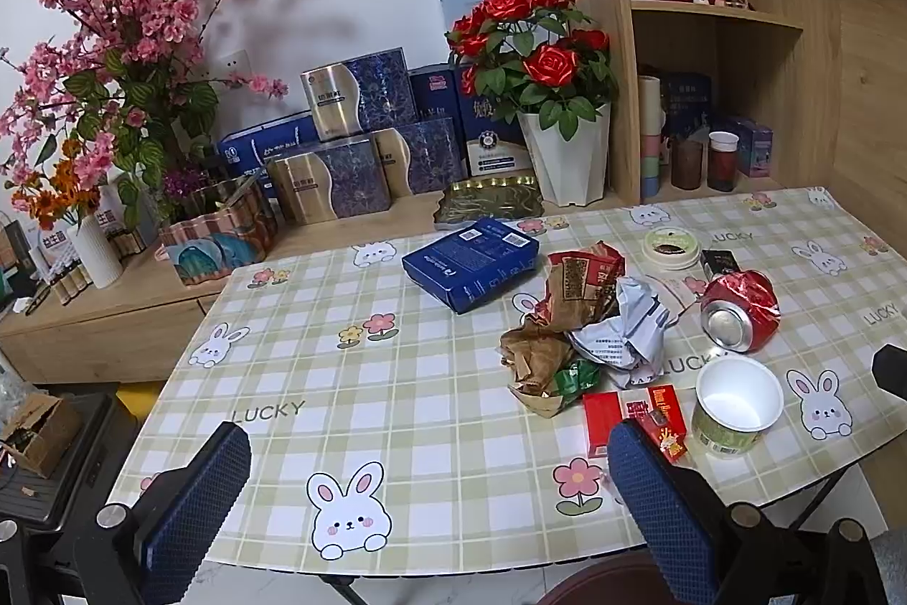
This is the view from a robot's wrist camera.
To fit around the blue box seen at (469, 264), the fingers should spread 6.4 inches.
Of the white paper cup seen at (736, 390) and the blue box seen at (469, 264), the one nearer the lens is the white paper cup.
